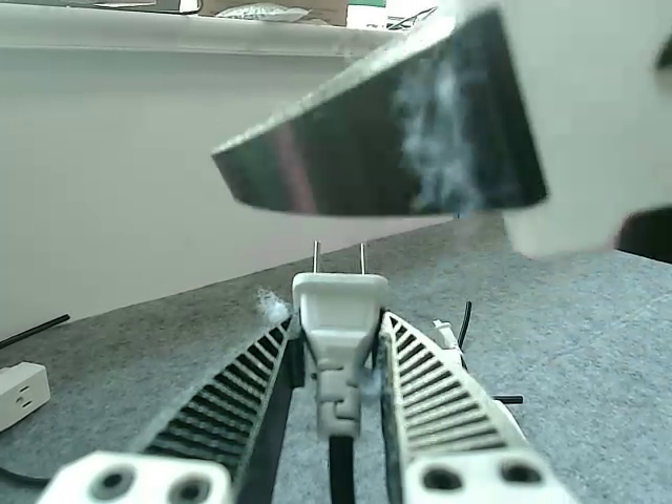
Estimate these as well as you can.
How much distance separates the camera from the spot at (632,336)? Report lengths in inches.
about 17.0 in
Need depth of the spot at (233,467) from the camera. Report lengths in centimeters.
about 8.0 cm
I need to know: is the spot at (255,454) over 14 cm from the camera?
no
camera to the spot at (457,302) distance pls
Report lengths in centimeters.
about 49.1 cm
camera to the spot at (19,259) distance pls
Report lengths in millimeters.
about 410 mm
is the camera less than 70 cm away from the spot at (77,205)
yes
